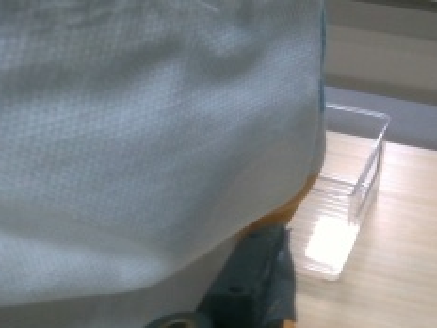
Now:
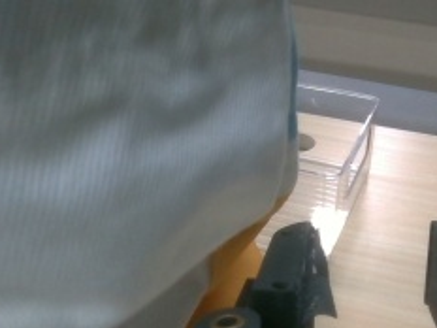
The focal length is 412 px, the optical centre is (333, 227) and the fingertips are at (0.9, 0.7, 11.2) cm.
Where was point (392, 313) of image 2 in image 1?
out of view
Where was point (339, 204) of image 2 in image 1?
[351, 221]
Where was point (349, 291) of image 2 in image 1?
[360, 309]
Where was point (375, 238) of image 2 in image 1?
[385, 256]
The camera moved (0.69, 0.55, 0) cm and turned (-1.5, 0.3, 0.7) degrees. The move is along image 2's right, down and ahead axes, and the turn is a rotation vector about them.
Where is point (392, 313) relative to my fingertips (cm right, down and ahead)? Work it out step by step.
Same point in image 1: out of view, so can't triangulate
Depth ~ 28.9 cm
Right of the camera = (x - centre x) * depth / focal length = (392 - 333) * 28.9 / 412 = 4.1 cm
Down from the camera = (y - centre y) * depth / focal length = (313 - 227) * 28.9 / 412 = 6.0 cm
From the fingertips = (right, down, depth) - fingertips = (4.1, 6.0, 28.9) - (0.9, 0.7, 11.2) = (3.2, 5.3, 17.7) cm
Between the fingers? no
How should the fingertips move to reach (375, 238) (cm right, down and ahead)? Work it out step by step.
Same point in image 1: (385, 256)
Lens distortion: small
With the camera's turn undone = (385, 256) rotated by (1.5, -0.3, -0.7) degrees = (383, 245)
Shift in x = 383 - 375 = 8 px, too small to triangulate
Depth ~ 35.2 cm
Right of the camera = (x - centre x) * depth / focal length = (375 - 333) * 35.2 / 412 = 3.6 cm
Down from the camera = (y - centre y) * depth / focal length = (238 - 227) * 35.2 / 412 = 0.9 cm
From the fingertips = (right, down, depth) - fingertips = (3.6, 0.9, 35.2) - (0.9, 0.7, 11.2) = (2.7, 0.2, 24.0) cm
Between the fingers? no
